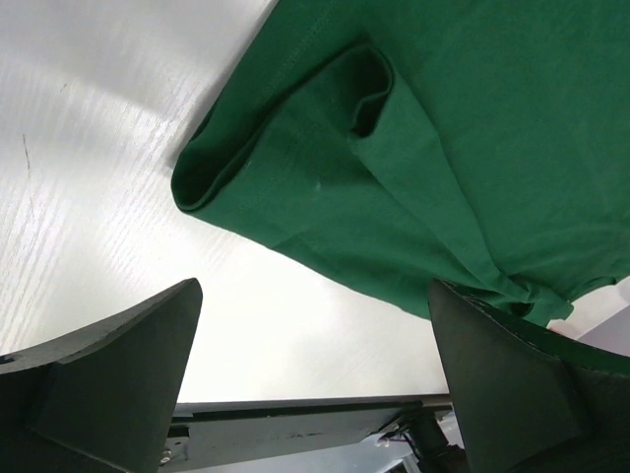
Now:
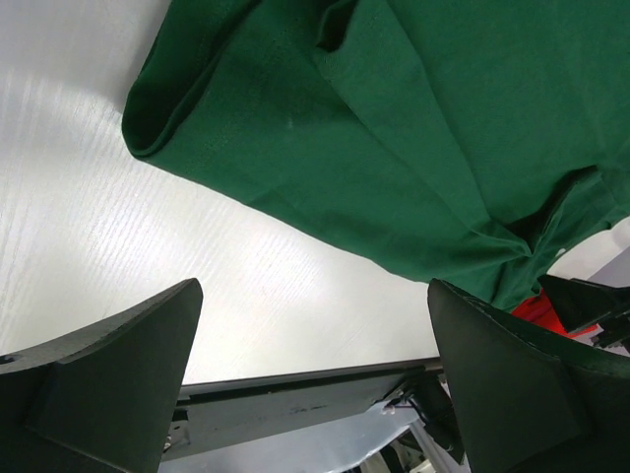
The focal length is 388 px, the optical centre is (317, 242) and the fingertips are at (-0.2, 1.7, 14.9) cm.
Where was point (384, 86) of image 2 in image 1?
[404, 155]
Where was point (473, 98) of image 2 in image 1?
[484, 165]
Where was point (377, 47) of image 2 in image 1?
[401, 126]
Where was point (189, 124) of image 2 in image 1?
[231, 187]
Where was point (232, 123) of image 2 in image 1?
[268, 186]
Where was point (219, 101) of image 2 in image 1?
[257, 169]
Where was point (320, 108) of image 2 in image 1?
[345, 173]
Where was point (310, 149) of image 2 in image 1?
[333, 204]
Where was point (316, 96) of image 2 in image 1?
[342, 161]
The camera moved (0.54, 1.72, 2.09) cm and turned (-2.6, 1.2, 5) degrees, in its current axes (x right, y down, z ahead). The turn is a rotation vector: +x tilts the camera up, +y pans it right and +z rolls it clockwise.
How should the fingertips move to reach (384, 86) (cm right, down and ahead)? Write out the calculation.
Same point in image 1: (404, 155)
Lens distortion: small
With the camera's turn undone = (404, 155) rotated by (2.6, -1.2, -5) degrees = (388, 130)
Parallax in y = 130 - 86 = 44 px
Pixels from centre = 130 - 242 = -112 px
Depth = (focal length * move down - pixels from centre * move ahead) / parallax = (388 * 1.72 - (-112) * 2.09) / 44 = (667.36 - (-234.08)) / 44 = 901.44 / 44 = 20.5 cm
Right of the camera = (x - centre x) * depth / focal length = (384 - 317) * 20.5 / 388 = 3.5 cm
Down from the camera = (y - centre y) * depth / focal length = (86 - 242) * 20.5 / 388 = -8.2 cm
Offset = (right, down, depth) - fingertips = (3.5, -8.2, 20.5) - (-0.2, 1.7, 14.9) = (3.7, -9.9, 5.6) cm
Between the fingers? no
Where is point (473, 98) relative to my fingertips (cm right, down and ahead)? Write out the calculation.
Same point in image 1: (484, 165)
Lens distortion: small
With the camera's turn undone = (484, 165) rotated by (2.6, -1.2, -5) degrees = (468, 133)
Parallax in y = 133 - 98 = 35 px
Pixels from centre = 133 - 242 = -109 px
Depth = (focal length * move down - pixels from centre * move ahead) / parallax = (388 * 1.72 - (-109) * 2.09) / 35 = (667.36 - (-227.81)) / 35 = 895.17 / 35 = 25.6 cm
Right of the camera = (x - centre x) * depth / focal length = (473 - 317) * 25.6 / 388 = 10.3 cm
Down from the camera = (y - centre y) * depth / focal length = (98 - 242) * 25.6 / 388 = -9.5 cm
Offset = (right, down, depth) - fingertips = (10.3, -9.5, 25.6) - (-0.2, 1.7, 14.9) = (10.5, -11.2, 10.7) cm
Between the fingers? no
